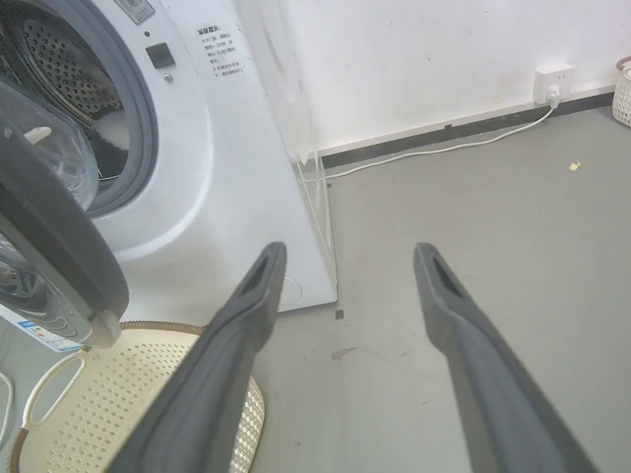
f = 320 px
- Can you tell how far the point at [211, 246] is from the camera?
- 50.3 centimeters
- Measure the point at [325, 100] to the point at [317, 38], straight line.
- 15.3 centimeters
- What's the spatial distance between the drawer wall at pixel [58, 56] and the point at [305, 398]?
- not in frame
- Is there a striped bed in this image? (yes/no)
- no
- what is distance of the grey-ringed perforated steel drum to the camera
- 68.5 centimeters
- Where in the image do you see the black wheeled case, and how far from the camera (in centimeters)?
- no black wheeled case in this image
